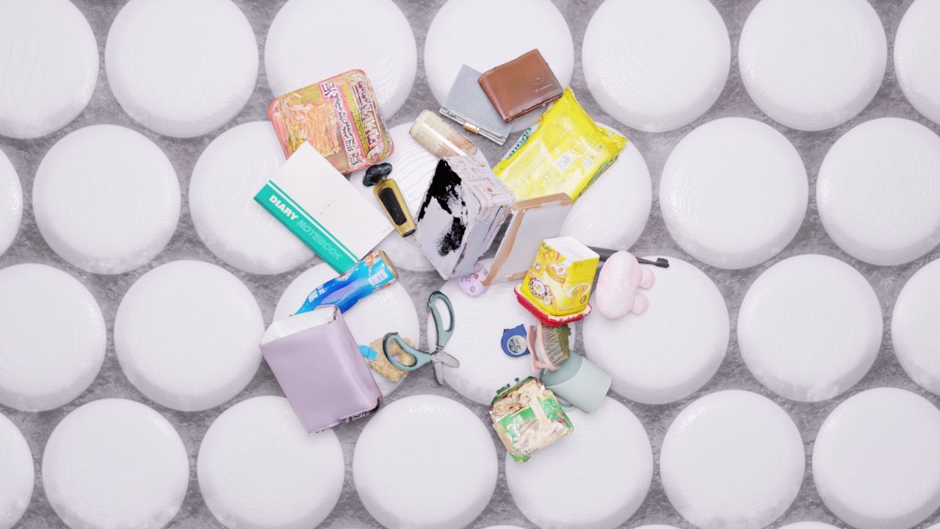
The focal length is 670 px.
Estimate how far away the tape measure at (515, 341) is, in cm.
122.8
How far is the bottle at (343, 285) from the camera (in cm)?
120.2
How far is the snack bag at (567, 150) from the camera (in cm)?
119.5
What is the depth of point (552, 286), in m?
1.096
